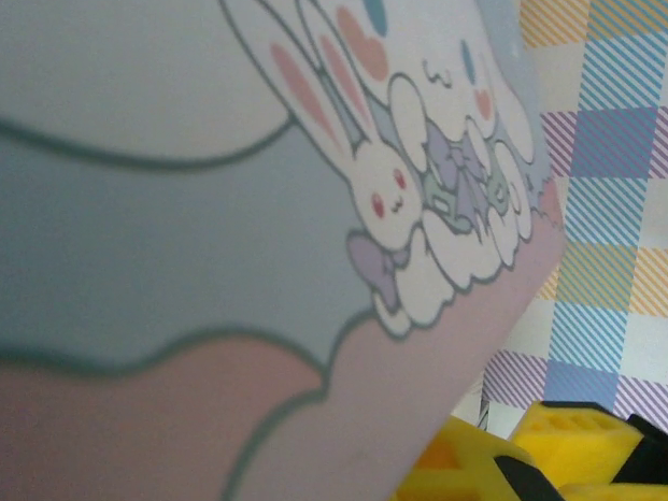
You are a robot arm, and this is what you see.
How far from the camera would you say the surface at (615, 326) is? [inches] It's roughly 22.4in from the lens.
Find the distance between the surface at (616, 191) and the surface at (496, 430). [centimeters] Best guess: 39.8cm.
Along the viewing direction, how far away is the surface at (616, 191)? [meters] 0.553m or so.
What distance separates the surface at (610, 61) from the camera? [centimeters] It's about 54.2cm away.
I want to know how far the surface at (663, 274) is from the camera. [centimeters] Approximately 53.7cm.
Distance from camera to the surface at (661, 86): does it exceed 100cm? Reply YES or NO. NO
